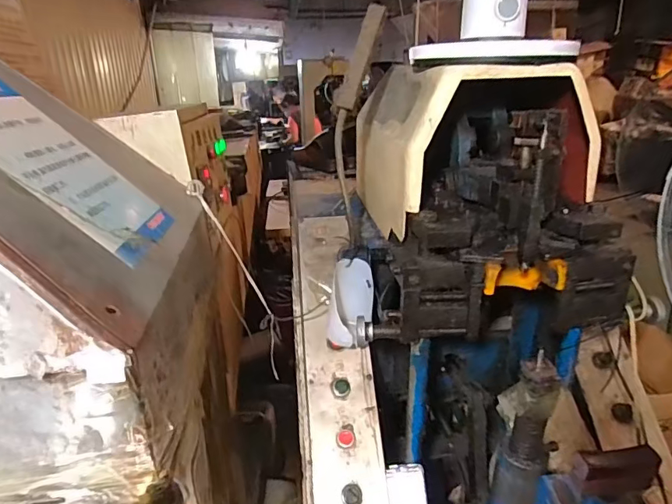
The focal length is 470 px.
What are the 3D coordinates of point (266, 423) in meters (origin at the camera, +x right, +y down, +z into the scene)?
(-0.229, 0.561, 1.548)

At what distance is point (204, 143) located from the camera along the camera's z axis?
3.290 feet

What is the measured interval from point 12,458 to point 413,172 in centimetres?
59.5

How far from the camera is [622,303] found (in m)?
0.762

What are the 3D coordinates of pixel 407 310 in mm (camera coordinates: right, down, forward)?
(108, 88, 715)

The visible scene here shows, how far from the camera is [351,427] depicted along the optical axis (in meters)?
0.845

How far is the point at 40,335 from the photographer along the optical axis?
0.405 metres

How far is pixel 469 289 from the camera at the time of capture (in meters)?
0.700

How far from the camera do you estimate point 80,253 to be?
47.6 cm

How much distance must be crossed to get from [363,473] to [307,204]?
0.688 meters

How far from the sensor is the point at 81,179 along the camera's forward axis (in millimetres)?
580

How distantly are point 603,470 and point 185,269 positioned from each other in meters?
0.555

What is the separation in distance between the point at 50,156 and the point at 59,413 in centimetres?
31.5

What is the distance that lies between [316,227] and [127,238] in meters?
0.535

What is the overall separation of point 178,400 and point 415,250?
411 millimetres

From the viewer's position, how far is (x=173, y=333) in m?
0.558

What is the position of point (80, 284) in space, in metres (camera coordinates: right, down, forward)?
(-0.238, 0.030, 0.441)

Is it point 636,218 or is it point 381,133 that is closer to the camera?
point 381,133

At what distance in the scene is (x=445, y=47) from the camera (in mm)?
744

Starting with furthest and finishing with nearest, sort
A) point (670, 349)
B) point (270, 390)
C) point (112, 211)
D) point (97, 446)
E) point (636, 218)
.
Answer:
1. point (636, 218)
2. point (270, 390)
3. point (670, 349)
4. point (112, 211)
5. point (97, 446)

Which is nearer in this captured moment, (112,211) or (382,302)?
(112,211)

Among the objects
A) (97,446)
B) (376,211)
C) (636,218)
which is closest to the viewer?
(97,446)

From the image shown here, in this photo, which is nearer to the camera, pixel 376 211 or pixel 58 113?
pixel 58 113
